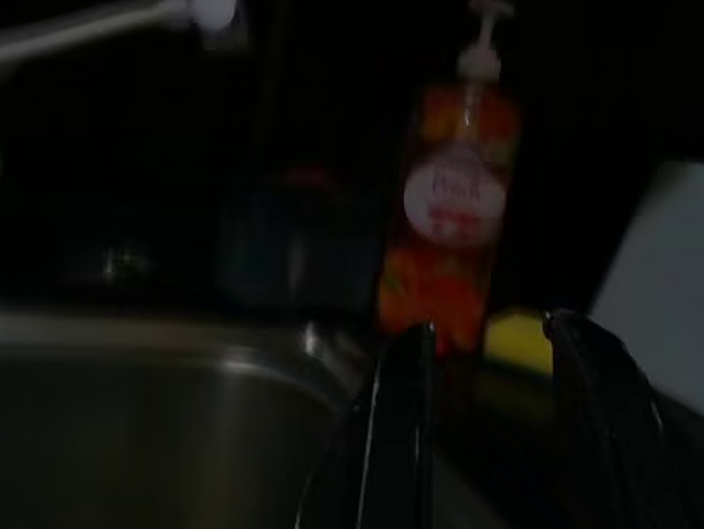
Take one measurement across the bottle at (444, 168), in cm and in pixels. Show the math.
Real size ≈ 8.5 cm
Opposite edges: (404, 161), (508, 181)
Size in pixels = √((508 − 404)² + (181 − 161)²) = 106 px
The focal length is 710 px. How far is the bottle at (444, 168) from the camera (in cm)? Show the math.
Distance = focal length × real size ÷ size in pixels = 710 × 8.5 ÷ 106 = 56.9 cm
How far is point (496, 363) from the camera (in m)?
0.565
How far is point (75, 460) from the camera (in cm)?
52.3
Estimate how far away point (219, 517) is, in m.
0.562
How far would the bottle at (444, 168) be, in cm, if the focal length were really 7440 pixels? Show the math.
Distance = focal length × real size ÷ size in pixels = 7440 × 8.5 ÷ 106 = 596.6 cm
